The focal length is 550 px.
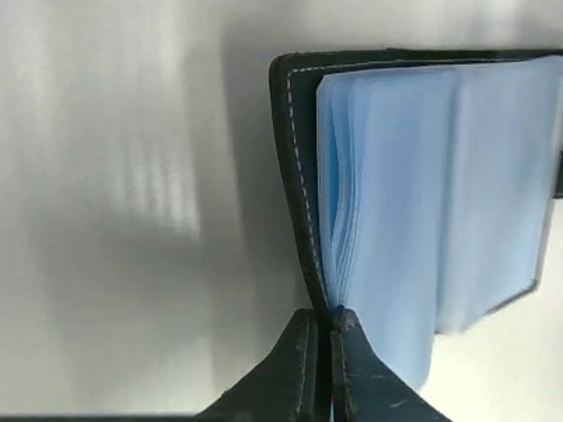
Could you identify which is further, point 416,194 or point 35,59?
point 416,194

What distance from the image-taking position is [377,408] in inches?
3.09

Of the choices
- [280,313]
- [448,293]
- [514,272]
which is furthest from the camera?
[514,272]

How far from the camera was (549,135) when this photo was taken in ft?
0.675

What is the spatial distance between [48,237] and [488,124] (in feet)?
0.441

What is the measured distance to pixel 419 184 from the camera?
15.7cm

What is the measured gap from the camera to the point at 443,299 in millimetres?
183

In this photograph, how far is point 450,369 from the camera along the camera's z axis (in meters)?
0.222

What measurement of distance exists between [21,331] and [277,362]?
0.058 meters

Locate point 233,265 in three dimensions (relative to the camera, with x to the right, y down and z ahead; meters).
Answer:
(-0.013, 0.015, 0.147)

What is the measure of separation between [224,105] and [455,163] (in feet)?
0.251

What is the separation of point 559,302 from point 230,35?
22.3cm

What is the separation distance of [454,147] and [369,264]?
1.91 inches

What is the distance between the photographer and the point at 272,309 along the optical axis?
158 mm

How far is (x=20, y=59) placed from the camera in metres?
0.109

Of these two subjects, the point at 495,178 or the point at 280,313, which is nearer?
the point at 280,313

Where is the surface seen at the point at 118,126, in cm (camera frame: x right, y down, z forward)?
(-3.5, -1.8, 12.2)

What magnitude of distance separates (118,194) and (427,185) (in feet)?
0.285

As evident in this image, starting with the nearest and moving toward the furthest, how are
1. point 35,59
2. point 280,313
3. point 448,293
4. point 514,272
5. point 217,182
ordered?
point 35,59, point 217,182, point 280,313, point 448,293, point 514,272

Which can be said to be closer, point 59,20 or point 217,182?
point 59,20

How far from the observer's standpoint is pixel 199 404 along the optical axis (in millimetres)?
152

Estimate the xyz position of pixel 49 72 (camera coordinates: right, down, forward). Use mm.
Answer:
(-45, -27, 112)

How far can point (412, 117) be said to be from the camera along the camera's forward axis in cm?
14.9
